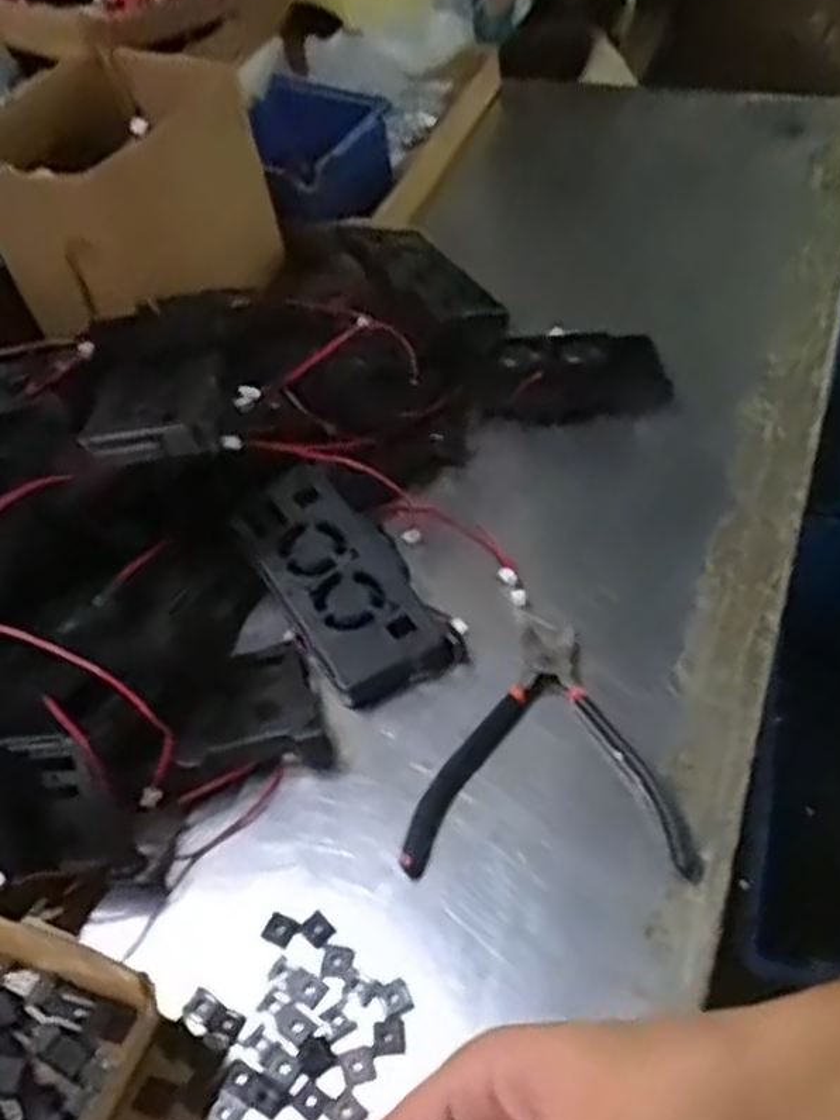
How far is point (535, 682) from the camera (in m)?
0.451
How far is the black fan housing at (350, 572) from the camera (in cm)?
50.8
